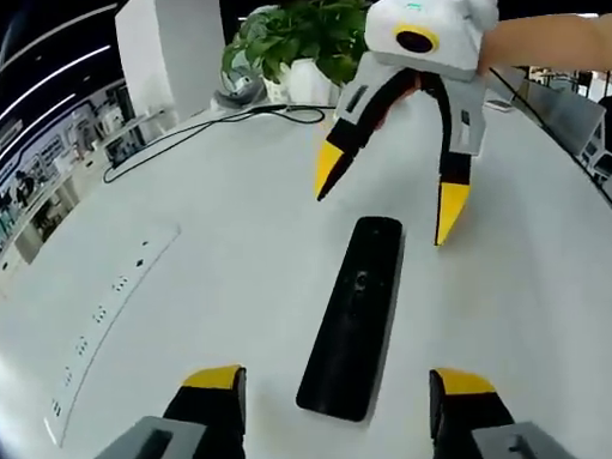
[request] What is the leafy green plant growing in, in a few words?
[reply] A white pot
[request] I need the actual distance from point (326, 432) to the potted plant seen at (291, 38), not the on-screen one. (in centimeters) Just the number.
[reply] 56.8
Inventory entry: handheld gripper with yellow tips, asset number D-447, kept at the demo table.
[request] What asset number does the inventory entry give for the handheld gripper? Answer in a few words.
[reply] Asset number D-447
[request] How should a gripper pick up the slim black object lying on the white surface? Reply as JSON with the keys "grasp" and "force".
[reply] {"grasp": "across its narrow width, near the middle", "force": "gentle but firm"}
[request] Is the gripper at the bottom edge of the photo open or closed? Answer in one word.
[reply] Open
